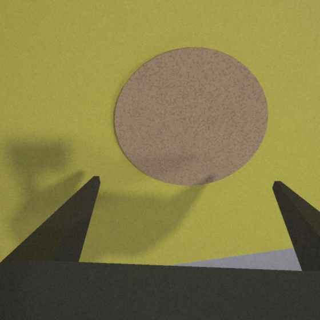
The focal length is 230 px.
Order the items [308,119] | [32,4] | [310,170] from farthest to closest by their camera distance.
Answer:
[310,170]
[308,119]
[32,4]

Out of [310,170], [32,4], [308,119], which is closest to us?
[32,4]

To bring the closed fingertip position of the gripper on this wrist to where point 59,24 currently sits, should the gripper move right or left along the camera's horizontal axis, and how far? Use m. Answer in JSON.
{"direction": "left", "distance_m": 0.071}

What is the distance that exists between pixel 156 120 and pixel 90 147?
58 millimetres

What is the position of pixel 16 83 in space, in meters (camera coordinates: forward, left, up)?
(0.155, 0.096, 0.051)

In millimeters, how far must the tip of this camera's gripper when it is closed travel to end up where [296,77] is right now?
92

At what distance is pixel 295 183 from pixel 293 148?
0.035 meters

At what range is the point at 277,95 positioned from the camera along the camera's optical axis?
0.146 m

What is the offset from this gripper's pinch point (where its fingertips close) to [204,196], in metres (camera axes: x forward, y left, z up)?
(0.071, -0.024, -0.019)

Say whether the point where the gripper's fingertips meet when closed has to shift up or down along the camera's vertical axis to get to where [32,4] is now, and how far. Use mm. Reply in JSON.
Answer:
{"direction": "up", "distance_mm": 97}

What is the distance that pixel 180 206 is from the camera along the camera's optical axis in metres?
0.211

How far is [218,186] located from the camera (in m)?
0.194

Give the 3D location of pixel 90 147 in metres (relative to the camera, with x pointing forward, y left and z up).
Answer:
(0.181, 0.053, 0.010)

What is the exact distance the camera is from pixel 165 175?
18.6 centimetres

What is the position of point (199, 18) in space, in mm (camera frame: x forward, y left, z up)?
(126, -21, 76)

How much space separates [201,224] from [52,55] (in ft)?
0.601

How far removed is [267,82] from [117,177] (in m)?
0.131

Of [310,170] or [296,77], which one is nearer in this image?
[296,77]

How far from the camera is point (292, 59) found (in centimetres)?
13.4

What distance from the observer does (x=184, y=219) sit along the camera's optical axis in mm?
221

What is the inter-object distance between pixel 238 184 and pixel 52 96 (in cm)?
15.5

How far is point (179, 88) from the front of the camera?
14.5 centimetres

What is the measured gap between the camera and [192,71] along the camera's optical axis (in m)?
0.138

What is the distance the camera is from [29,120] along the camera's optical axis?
17.1cm

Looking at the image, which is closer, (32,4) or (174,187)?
(32,4)

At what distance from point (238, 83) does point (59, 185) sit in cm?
16.8
